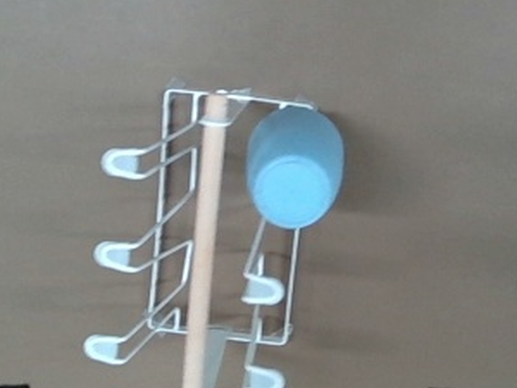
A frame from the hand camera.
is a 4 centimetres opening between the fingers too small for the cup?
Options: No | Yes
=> Yes
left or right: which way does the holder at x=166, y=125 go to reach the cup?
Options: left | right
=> right
